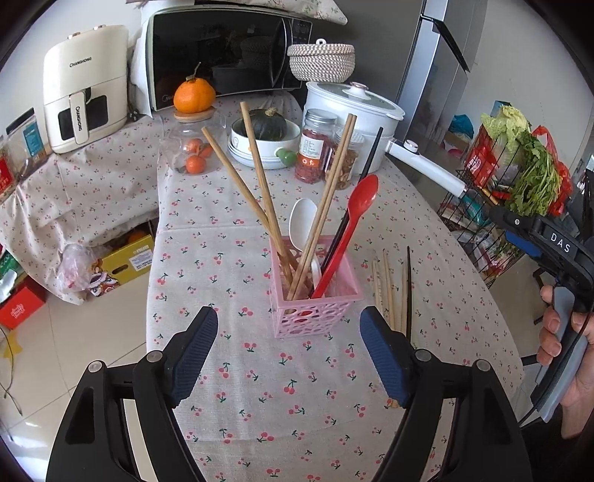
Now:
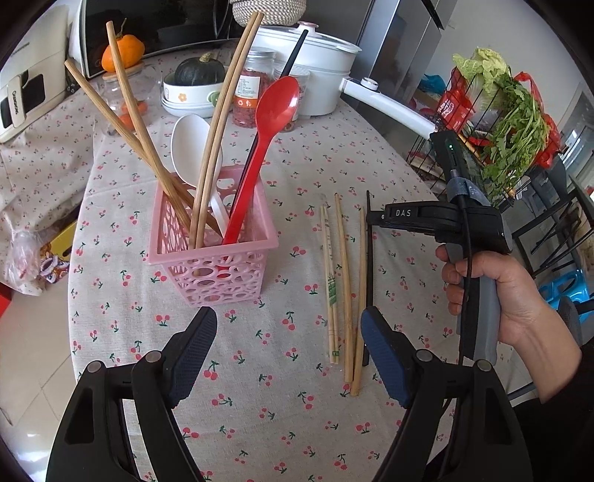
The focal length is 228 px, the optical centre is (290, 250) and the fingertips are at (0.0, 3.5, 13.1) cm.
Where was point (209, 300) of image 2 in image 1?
[293, 333]
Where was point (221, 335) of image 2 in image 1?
[299, 359]
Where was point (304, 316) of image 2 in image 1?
[361, 347]
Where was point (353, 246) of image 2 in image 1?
[397, 294]
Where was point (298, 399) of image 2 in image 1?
[354, 409]
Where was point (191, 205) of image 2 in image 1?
[294, 262]
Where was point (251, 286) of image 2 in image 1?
[329, 323]
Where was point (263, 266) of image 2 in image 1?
[345, 310]
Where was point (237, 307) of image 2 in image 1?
[311, 339]
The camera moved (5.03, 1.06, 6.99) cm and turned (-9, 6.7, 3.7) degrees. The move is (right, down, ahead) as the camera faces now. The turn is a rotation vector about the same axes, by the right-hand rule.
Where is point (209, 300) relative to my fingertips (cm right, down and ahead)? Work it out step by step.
Same point in image 1: (293, 333)
Lens distortion: too large to triangulate
Depth ≈ 19.0 cm
Right of the camera ≈ -7.2 cm
Down from the camera ≈ 4.4 cm
From the fingertips = (right, down, depth) - fingertips = (-7.2, 4.4, 19.0) - (0.0, 3.5, 13.1) = (-7.2, 0.9, 5.9) cm
Between the fingers? no
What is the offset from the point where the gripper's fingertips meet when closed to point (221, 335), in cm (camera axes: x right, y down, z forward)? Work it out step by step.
Same point in image 1: (299, 359)
Lens distortion: too large to triangulate
Depth ≈ 18.9 cm
Right of the camera ≈ -6.2 cm
Down from the camera ≈ 7.7 cm
From the fingertips = (right, down, depth) - fingertips = (-6.2, 7.7, 18.9) - (0.0, 3.5, 13.1) = (-6.2, 4.2, 5.8) cm
Between the fingers? no
